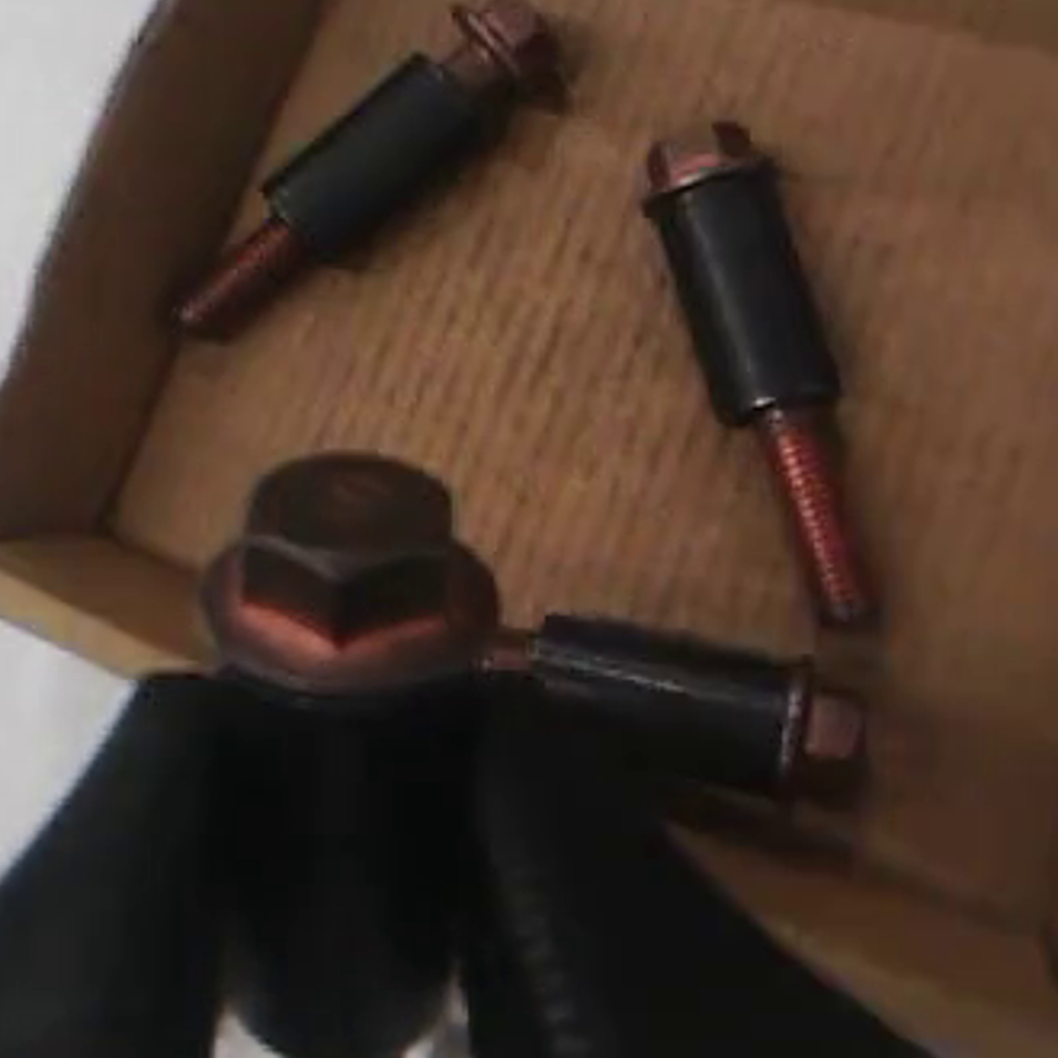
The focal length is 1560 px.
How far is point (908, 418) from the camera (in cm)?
22.7
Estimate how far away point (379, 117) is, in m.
0.244
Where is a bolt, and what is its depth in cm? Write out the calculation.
Location: (437, 110)
Endpoints: (205, 276), (544, 23)
Apparent size = √((544 - 205)² + (276 - 23)²) = 423 px
True size ≈ 6.7 cm
Depth = focal length × true size / apparent size = 1560 × 6.7 / 423 = 24.7 cm
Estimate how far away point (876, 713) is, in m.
0.218
